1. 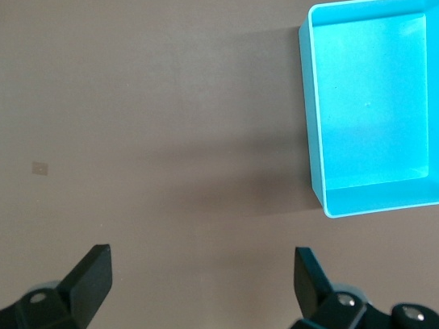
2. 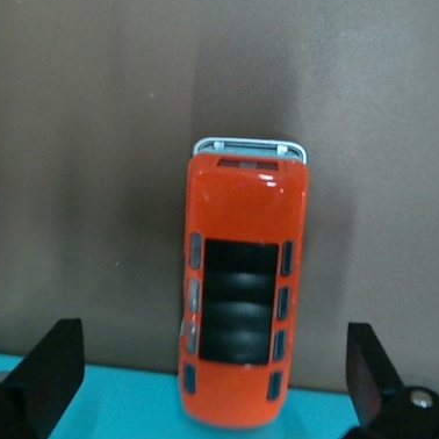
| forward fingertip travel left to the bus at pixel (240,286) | 1.0 centimeters |
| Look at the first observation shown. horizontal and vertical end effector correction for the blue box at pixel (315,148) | right: 16.2 centimeters; up: 0.7 centimeters |
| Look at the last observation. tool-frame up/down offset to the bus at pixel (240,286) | up: 1.4 centimeters |
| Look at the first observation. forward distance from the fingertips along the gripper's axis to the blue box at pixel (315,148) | 35.3 centimeters |
